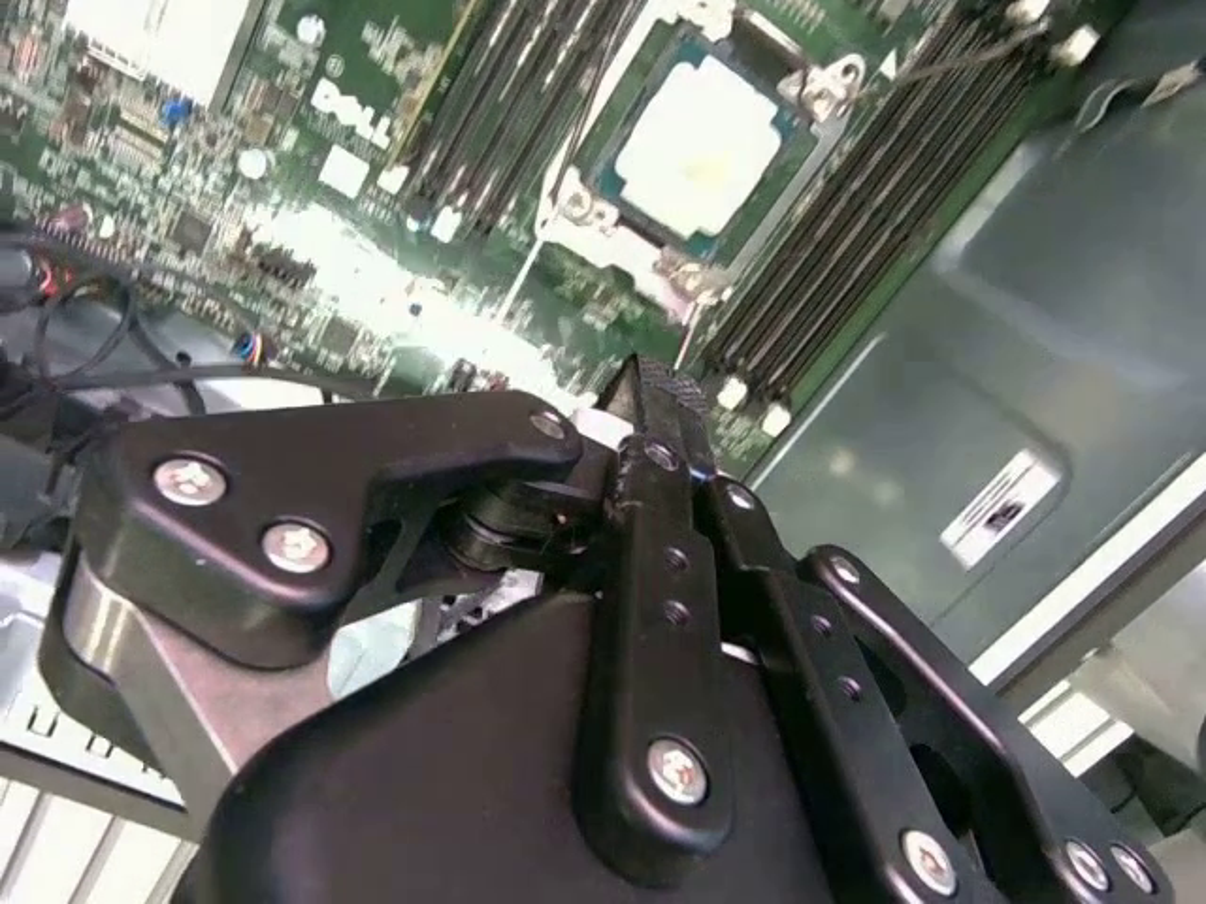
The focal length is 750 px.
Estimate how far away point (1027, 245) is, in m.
0.231
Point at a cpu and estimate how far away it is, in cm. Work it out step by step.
Position in the image: (698, 140)
Opposite edges: (654, 217), (743, 82)
Size in the image = √((743 − 654)² + (217 − 82)²) = 162 px
Physical size ≈ 5.0 cm
Depth = focal length × physical size ÷ size in the image = 750 × 5.0 ÷ 162 = 23.1 cm
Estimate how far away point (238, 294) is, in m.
0.268
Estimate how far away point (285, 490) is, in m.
0.077
